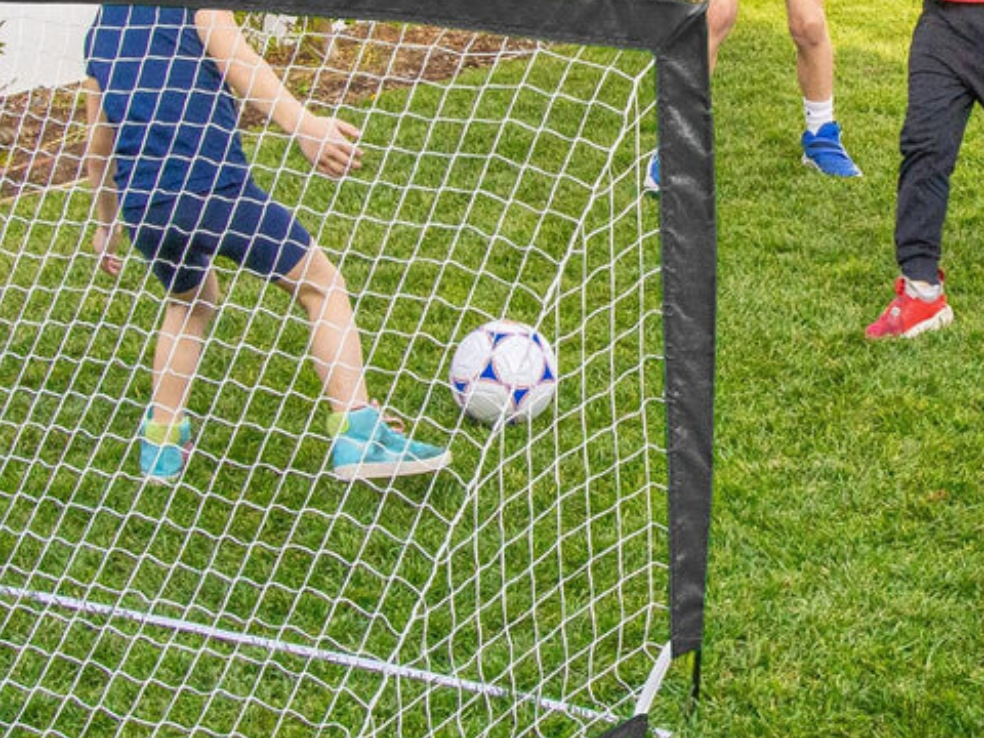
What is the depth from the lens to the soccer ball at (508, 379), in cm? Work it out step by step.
Edge pixels: (447, 374), (558, 374)
Actual size across the view ≈ 22.0 cm
Size in pixels = 558 - 447 = 111 px
Focal length ≈ 2280 px
Depth = focal length * actual size / size in pixels = 2280 * 22.0 / 111 = 451.9 cm
